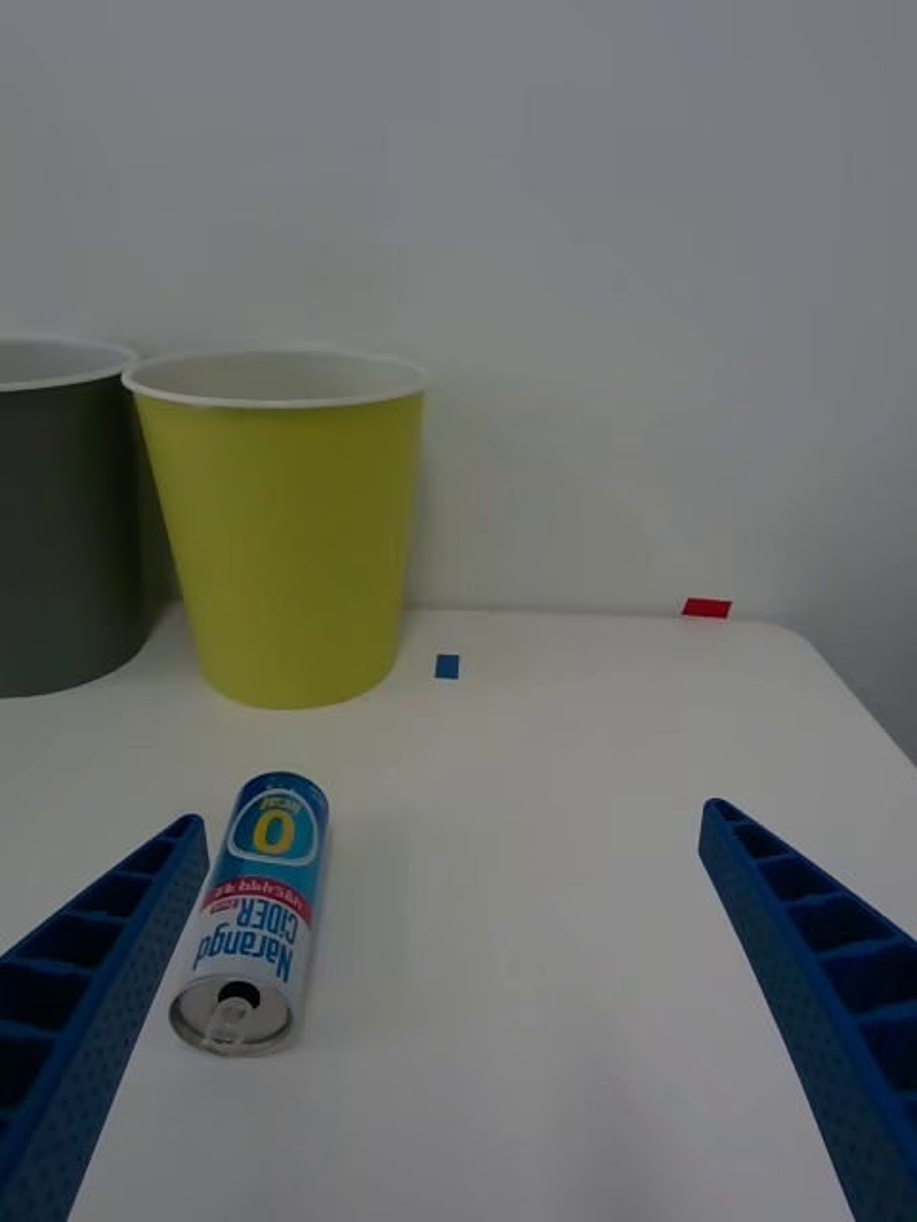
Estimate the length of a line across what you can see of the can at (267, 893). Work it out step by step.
Physical size ≈ 13.6 cm
Opposite edges: (224, 1055), (299, 776)
Size in the image = sqrt((299 - 224)^2 + (1055 - 776)^2) = 289 px
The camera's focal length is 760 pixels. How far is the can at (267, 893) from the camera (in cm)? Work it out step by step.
Distance = focal length * physical size / size in the image = 760 * 13.6 / 289 = 35.8 cm
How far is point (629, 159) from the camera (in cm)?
53.7
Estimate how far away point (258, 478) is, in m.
0.454
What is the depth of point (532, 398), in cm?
62.3
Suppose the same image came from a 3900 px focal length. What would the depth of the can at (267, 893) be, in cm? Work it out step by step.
Distance = focal length * physical size / size in the image = 3900 * 13.6 / 289 = 183.5 cm
